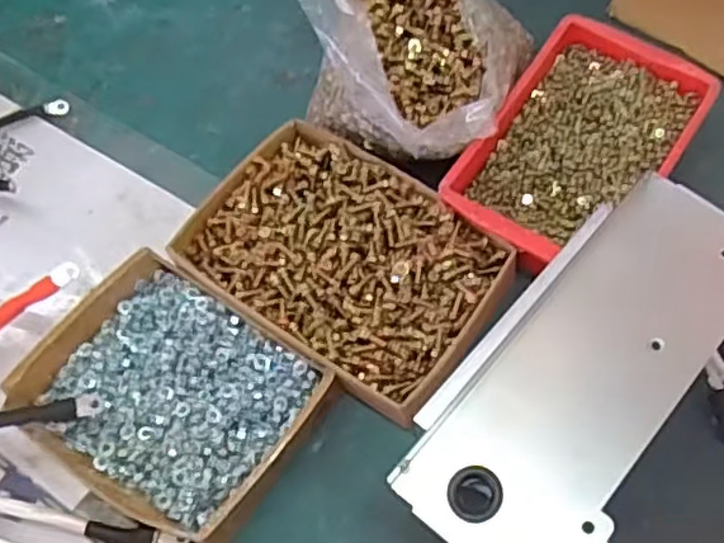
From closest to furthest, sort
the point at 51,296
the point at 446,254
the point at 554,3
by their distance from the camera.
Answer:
the point at 446,254, the point at 51,296, the point at 554,3

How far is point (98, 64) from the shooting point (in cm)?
70.4

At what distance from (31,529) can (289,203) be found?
0.275 metres

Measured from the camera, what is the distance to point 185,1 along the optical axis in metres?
0.725

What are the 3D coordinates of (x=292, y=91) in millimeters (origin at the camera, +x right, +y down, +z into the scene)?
(-57, -152, 670)

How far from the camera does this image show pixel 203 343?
0.556 metres

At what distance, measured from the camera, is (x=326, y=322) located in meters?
0.525

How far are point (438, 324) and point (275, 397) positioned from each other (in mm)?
120

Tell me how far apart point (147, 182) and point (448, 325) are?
0.935 feet

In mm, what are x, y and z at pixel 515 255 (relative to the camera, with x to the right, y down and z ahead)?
(105, -11, 518)

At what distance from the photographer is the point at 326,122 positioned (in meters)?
0.600

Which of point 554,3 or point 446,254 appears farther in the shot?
point 554,3

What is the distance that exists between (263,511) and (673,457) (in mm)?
271

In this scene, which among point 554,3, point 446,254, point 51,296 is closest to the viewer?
point 446,254

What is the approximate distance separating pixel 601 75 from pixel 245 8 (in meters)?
0.327

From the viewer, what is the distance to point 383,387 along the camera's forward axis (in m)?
0.503

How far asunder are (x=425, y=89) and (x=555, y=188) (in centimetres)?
12.2

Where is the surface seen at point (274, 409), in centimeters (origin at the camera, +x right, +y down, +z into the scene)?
(-5.7, 9.2, 52.4)

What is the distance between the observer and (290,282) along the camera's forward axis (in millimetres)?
540

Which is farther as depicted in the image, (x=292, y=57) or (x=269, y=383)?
(x=292, y=57)

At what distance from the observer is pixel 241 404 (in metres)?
0.535

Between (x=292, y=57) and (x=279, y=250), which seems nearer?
(x=279, y=250)

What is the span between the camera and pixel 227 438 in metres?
0.524
